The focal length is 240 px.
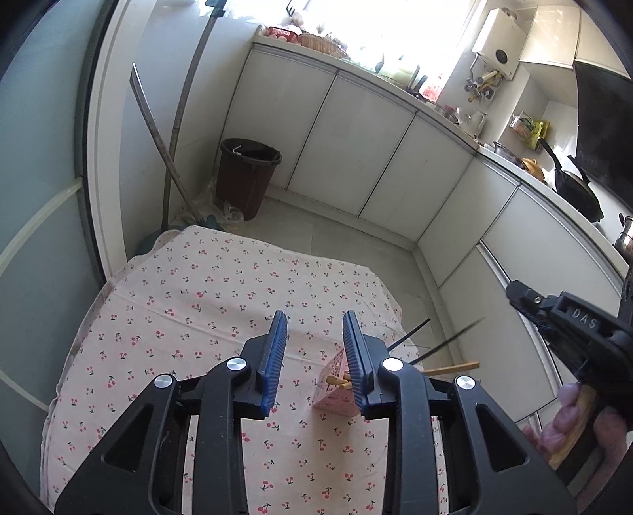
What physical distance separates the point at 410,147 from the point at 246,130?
778mm

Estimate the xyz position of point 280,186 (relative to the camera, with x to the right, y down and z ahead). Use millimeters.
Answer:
(-179, -362, 1185)

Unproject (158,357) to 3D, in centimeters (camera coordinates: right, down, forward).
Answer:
(-22.2, 13.9, 27.1)

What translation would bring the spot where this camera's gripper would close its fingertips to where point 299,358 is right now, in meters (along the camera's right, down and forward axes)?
(-0.027, 0.126, 0.240)

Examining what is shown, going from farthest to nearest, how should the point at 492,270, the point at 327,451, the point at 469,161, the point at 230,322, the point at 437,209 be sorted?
the point at 437,209 → the point at 469,161 → the point at 492,270 → the point at 230,322 → the point at 327,451

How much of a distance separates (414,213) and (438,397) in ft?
4.35

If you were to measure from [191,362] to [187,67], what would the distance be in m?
0.71

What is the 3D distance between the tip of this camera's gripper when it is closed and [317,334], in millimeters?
298

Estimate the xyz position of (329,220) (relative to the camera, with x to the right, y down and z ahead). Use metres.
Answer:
(0.072, -0.204, 1.299)

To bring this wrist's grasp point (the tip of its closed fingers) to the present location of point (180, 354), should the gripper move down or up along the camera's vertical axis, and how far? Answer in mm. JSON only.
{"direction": "down", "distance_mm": 102}

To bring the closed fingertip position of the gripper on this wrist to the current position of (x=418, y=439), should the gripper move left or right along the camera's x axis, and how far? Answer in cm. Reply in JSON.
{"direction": "right", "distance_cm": 2.6}

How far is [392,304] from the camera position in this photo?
0.60m

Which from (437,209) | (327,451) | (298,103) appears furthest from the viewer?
(437,209)

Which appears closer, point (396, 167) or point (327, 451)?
point (327, 451)

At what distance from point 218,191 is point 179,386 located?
38.57 inches

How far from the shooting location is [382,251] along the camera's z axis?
1.31m

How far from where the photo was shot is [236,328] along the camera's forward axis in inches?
14.36

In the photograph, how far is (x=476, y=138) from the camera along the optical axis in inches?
43.60

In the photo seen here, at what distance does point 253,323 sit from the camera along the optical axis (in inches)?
15.08

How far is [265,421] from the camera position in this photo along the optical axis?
0.892 feet

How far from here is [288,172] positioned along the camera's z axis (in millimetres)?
1134

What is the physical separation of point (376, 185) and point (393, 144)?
230 mm

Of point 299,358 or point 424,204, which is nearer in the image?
point 299,358

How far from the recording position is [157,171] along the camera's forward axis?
0.57 metres

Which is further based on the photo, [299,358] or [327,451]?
[299,358]

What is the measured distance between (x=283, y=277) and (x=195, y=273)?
0.17 meters

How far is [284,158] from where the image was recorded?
1086 millimetres
